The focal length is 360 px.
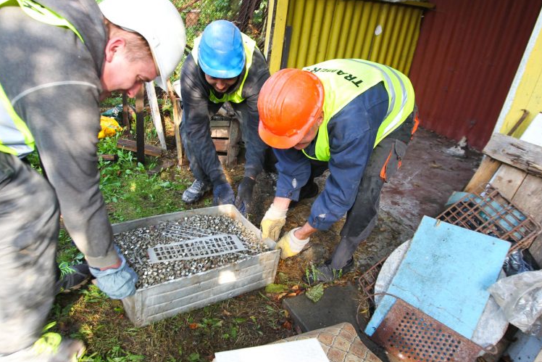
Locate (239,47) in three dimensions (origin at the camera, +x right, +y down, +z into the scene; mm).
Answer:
(-253, -1047, 2898)

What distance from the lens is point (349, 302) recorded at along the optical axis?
9.13ft

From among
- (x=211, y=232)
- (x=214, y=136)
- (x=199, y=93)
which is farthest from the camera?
(x=214, y=136)

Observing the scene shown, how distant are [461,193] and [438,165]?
1852 millimetres

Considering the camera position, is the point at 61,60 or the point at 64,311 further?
the point at 64,311

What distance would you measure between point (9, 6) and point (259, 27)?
22.4ft

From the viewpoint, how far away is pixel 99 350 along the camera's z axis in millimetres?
2103

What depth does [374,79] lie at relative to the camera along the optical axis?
2.48 metres

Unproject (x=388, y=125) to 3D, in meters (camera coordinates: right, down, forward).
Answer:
(0.83, -0.39, 2.63)

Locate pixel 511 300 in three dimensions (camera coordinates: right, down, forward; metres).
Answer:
(1.44, 0.72, 2.20)

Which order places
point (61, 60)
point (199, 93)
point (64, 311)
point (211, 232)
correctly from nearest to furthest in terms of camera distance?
point (61, 60), point (64, 311), point (211, 232), point (199, 93)

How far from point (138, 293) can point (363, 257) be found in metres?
2.05

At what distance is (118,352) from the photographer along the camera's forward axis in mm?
2103

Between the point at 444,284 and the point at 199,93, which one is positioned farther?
the point at 199,93

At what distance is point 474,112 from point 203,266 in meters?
4.72

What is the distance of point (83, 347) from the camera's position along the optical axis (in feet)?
6.75

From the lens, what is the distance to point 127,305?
7.21 feet

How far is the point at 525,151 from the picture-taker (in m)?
2.69

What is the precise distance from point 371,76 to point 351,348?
5.72 ft

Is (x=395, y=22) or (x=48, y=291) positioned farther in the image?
(x=395, y=22)

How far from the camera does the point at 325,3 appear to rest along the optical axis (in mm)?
4930

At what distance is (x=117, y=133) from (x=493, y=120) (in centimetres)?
509

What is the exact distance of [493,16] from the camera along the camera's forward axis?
199 inches
